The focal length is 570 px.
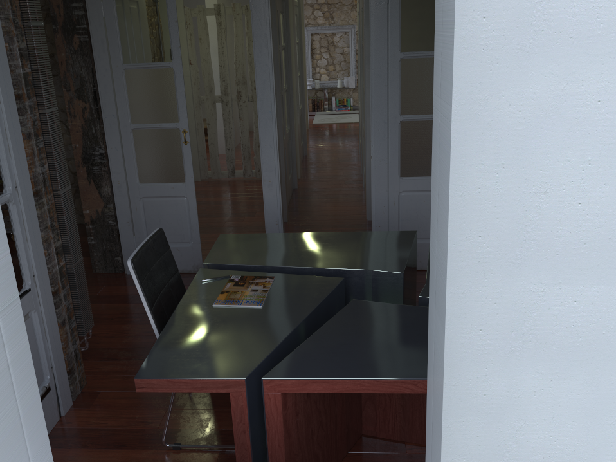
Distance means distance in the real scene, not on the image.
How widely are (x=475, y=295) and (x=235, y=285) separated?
1599 millimetres

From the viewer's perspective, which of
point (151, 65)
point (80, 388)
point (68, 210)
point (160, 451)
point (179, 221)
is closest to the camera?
point (160, 451)

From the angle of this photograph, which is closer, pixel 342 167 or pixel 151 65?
pixel 151 65

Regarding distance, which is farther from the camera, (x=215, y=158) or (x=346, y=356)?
(x=215, y=158)

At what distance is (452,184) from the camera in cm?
118

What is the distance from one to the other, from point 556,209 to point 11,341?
1.24m

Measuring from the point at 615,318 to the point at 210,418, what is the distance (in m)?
2.08

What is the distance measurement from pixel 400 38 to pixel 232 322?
2.40m

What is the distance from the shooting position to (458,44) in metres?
1.09

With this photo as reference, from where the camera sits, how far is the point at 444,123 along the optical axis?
39.4 inches

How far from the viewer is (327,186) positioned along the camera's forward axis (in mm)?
6705

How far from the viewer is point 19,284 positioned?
14.5 ft

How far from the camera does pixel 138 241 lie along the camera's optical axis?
4.43 m

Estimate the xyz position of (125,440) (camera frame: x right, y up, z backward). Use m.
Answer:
(-0.85, -0.98, -2.72)

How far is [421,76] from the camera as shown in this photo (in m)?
3.88

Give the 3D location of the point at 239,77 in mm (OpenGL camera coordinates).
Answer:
(-822, 1841, -6740)

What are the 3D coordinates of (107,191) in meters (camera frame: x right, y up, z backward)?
(-1.53, 0.30, -4.32)

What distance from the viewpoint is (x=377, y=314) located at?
238 centimetres

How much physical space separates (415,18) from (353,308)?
2.25 m

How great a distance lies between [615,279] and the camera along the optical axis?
1232mm

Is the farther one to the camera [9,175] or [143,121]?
[143,121]

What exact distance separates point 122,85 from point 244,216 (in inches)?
82.0

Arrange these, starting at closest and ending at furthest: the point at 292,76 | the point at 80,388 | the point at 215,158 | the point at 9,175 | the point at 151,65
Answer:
the point at 9,175
the point at 80,388
the point at 151,65
the point at 292,76
the point at 215,158
